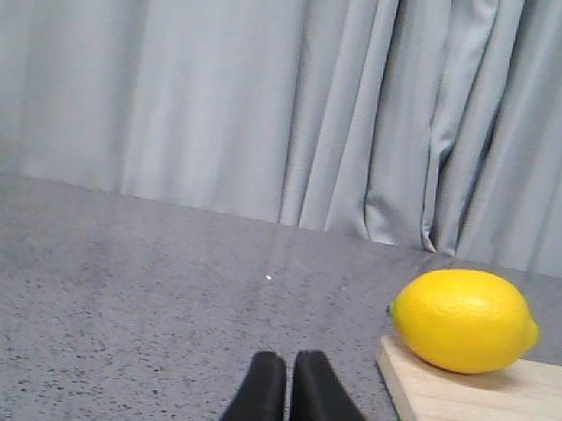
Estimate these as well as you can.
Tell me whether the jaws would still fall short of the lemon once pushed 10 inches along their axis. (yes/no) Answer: no
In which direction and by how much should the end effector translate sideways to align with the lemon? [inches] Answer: 4.3 inches to the right
